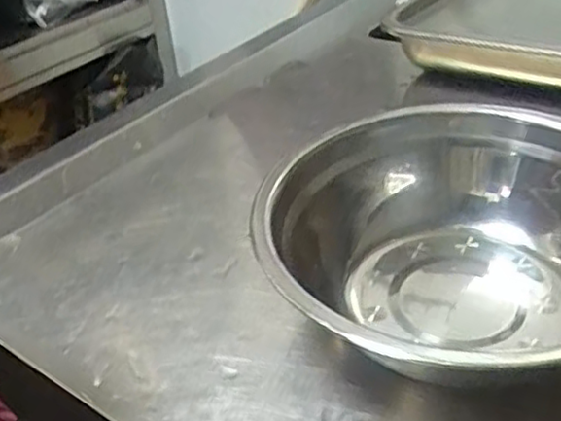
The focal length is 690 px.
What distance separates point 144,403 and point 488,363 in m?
0.161

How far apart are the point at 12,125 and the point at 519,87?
1268 mm

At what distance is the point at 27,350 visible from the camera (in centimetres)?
35.8

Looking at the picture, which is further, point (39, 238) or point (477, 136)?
point (39, 238)

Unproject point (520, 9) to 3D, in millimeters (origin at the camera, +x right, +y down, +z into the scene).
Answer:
(228, -191, 652)

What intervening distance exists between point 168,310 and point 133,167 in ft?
0.561

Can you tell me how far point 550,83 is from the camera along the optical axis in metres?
0.507

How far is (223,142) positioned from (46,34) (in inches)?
41.68

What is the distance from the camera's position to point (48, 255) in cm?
43.3

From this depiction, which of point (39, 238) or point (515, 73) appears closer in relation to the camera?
point (39, 238)

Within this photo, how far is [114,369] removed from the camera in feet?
1.124

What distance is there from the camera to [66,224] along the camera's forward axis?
0.464 metres

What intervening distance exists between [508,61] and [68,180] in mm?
330

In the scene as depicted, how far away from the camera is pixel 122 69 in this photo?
1.539 m

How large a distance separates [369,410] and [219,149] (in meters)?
0.282

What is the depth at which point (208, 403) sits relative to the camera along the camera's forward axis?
317mm

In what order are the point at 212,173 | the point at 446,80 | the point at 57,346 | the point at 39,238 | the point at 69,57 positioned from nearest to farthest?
1. the point at 57,346
2. the point at 39,238
3. the point at 212,173
4. the point at 446,80
5. the point at 69,57

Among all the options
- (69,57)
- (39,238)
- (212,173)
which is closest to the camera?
(39,238)

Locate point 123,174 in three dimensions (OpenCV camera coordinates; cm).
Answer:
(-11.4, -2.6, 50.5)

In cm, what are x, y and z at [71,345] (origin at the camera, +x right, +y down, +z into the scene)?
(-10.8, 7.0, 36.0)

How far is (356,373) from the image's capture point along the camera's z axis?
320mm

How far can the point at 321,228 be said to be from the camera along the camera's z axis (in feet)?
1.134

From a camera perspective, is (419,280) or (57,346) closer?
(57,346)
